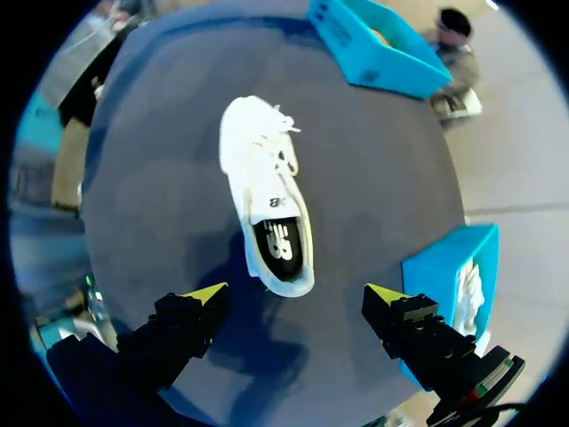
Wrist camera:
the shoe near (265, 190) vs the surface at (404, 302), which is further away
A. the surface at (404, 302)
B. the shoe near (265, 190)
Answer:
B.
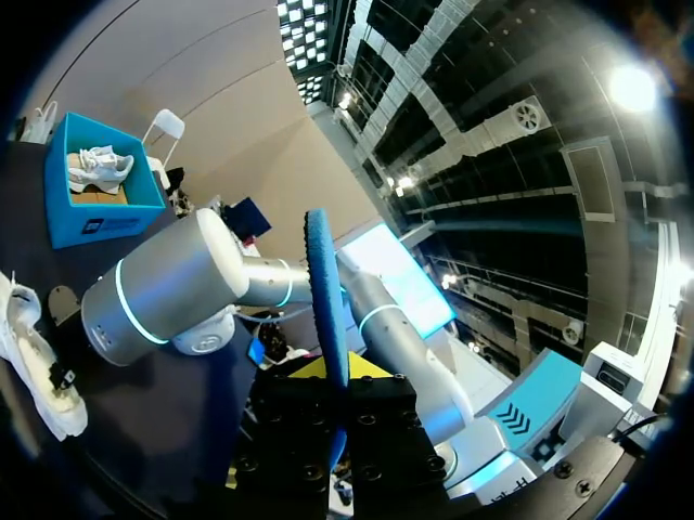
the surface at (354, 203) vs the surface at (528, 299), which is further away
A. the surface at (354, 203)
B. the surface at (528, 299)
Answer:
B.
